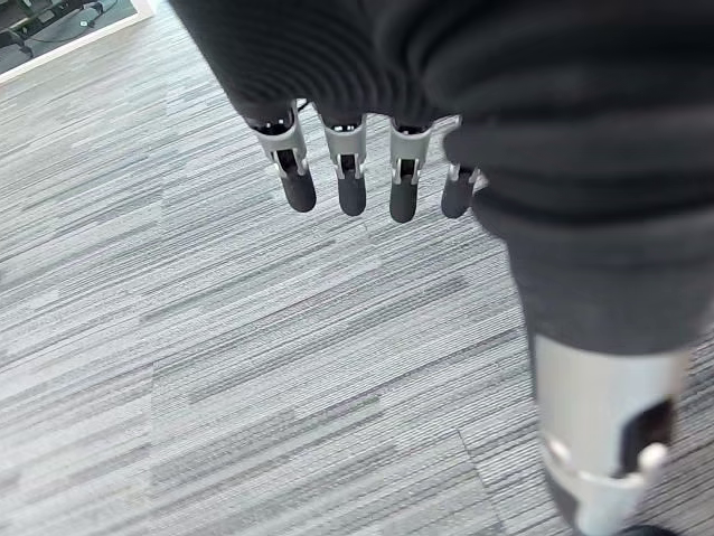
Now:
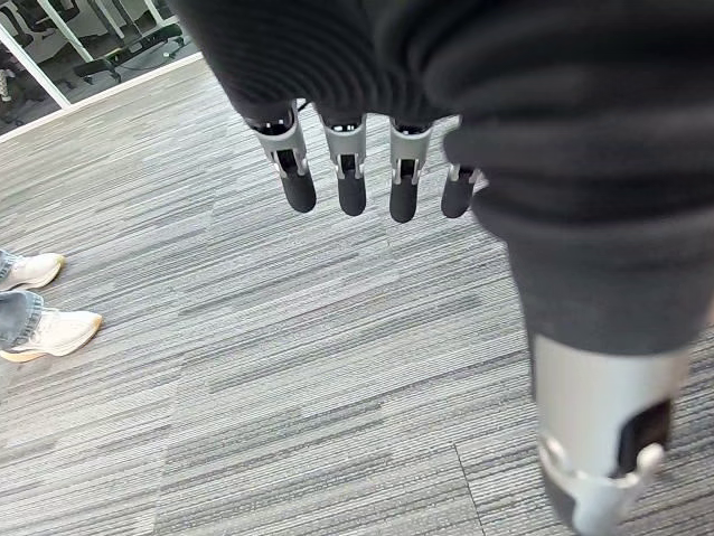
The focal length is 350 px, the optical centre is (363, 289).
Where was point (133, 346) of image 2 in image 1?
[92, 360]
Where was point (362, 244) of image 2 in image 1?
[337, 230]
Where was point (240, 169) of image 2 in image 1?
[188, 152]
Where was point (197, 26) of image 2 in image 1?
on the gripper
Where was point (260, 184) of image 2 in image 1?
[213, 168]
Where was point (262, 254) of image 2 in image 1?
[227, 247]
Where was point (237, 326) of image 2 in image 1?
[210, 328]
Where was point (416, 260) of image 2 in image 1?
[397, 244]
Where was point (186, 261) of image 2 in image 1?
[139, 259]
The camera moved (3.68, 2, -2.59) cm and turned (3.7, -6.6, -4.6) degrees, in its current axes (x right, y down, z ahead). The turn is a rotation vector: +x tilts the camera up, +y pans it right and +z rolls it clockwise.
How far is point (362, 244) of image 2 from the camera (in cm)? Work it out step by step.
Same point in image 1: (337, 230)
Lens distortion: small
Corrected for the turn = (337, 230) rotated by (-3.7, 6.6, 4.6) degrees = (381, 253)
Shift in x = 381 - 362 = 19 px
Pixels from centre = 381 - 363 = 18 px
Depth = (focal length · move right - pixels from centre · move ahead) / shift = (350 · 3.68 - 18 · (-2.59)) / 19 = (1288 - (-46.62)) / 19 = 1334.62 / 19 = 70.2 cm
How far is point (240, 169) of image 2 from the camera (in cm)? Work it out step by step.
Same point in image 1: (188, 152)
Lens distortion: small
Corrected for the turn = (188, 152) rotated by (-3.7, 6.6, 4.6) degrees = (249, 172)
Shift in x = 249 - 240 = 9 px, too small to triangulate
Depth ≈ 101.1 cm
